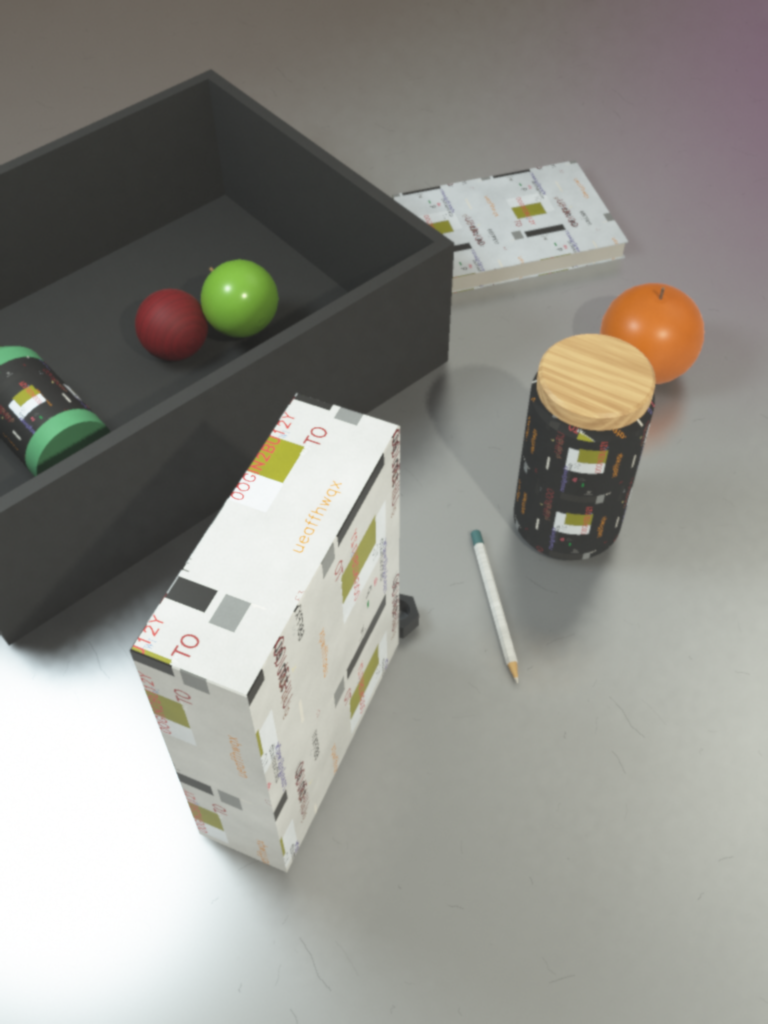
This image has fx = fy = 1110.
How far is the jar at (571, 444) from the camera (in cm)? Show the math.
Actual size ≈ 7.4 cm
Endpoints: (524, 435), (640, 458)
Size in pixels = √((640 - 524)² + (458 - 435)²) = 118 px
Distance from the camera = focal length × actual size / size in pixels = 1110 × 7.4 / 118 = 69.6 cm
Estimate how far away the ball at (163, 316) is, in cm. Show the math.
Actual size ≈ 5.5 cm
Endpoints: (146, 299), (197, 350)
Size in pixels = √((197 - 146)² + (350 - 299)²) = 72 px
Distance from the camera = focal length × actual size / size in pixels = 1110 × 5.5 / 72 = 84.8 cm
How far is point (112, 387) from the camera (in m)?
0.88
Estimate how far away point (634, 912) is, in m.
0.63
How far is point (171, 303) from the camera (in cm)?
85.3
